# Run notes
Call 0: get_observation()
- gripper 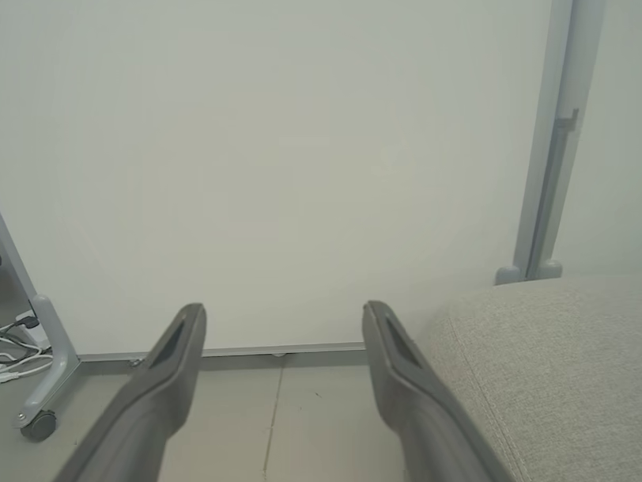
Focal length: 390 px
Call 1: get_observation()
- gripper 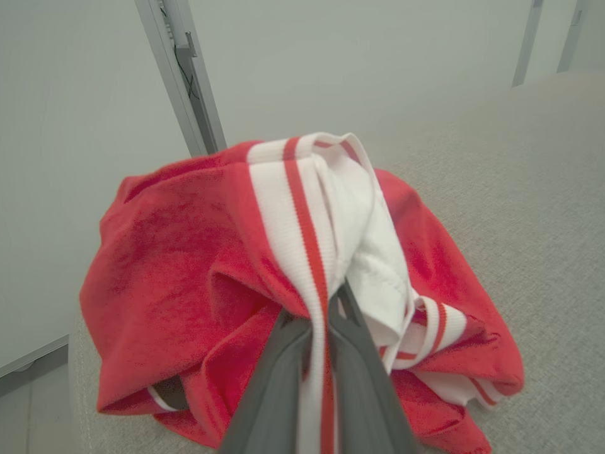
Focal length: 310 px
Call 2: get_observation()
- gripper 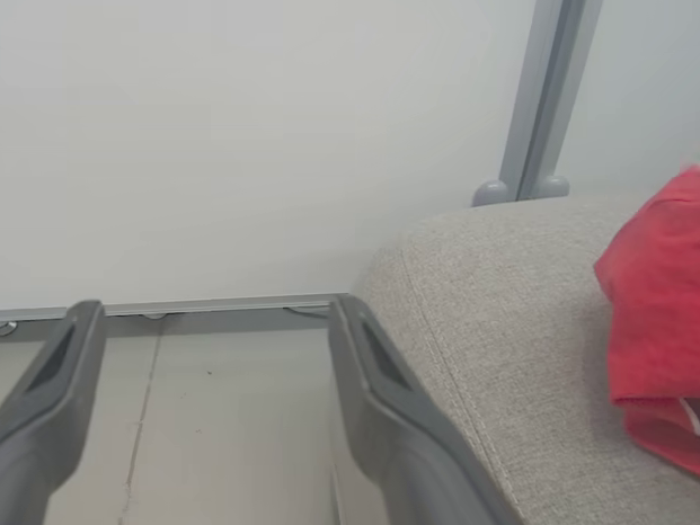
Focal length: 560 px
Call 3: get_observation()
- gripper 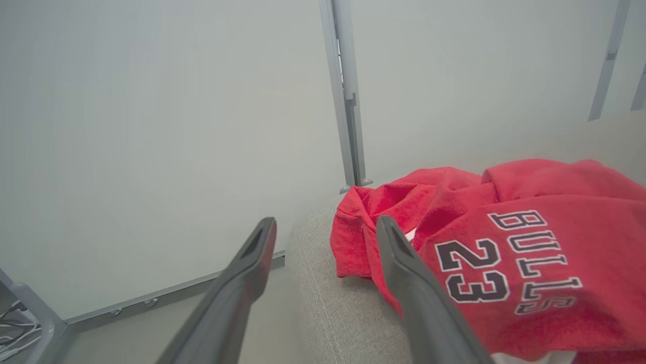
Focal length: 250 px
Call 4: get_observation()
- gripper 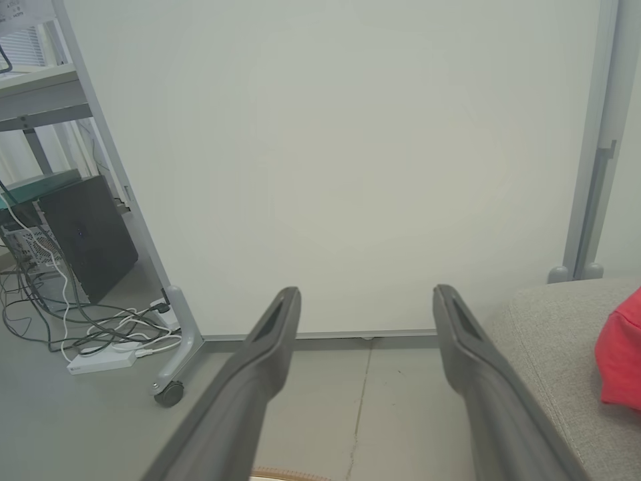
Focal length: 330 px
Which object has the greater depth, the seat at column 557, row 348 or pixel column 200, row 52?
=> Pixel column 200, row 52.
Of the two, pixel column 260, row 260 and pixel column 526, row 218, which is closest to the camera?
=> Pixel column 526, row 218.
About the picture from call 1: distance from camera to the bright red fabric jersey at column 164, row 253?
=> 10.8 centimeters.
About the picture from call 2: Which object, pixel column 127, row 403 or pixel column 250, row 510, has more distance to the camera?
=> Pixel column 127, row 403.
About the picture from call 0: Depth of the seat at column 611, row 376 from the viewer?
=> 31.2 centimeters.
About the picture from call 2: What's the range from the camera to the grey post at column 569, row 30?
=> 67.9 centimeters.
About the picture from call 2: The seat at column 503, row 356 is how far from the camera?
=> 32.1 centimeters.
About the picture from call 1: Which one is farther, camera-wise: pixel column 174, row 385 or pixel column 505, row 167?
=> Pixel column 505, row 167.
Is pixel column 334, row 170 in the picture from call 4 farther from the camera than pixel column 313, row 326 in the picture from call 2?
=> No.
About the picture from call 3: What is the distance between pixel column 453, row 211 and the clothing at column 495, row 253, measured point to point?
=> 4.8 centimeters.
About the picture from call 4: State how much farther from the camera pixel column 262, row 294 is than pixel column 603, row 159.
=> 28.1 centimeters.
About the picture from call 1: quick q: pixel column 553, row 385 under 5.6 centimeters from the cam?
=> No.
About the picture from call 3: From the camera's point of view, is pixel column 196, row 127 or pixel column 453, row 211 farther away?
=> Pixel column 196, row 127.
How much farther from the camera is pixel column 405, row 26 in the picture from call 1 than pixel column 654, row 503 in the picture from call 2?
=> 45.4 centimeters.
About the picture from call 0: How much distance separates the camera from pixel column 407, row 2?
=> 59.8 centimeters.
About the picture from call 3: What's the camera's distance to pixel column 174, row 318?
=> 74.8 centimeters.
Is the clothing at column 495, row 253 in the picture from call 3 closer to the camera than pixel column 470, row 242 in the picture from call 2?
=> Yes.
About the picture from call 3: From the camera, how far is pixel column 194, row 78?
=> 56.4 centimeters.
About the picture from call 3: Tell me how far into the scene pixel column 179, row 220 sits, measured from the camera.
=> 68.5 centimeters.
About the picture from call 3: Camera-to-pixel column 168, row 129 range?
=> 59.1 centimeters.
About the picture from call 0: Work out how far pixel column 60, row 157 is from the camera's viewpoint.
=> 65.8 centimeters.
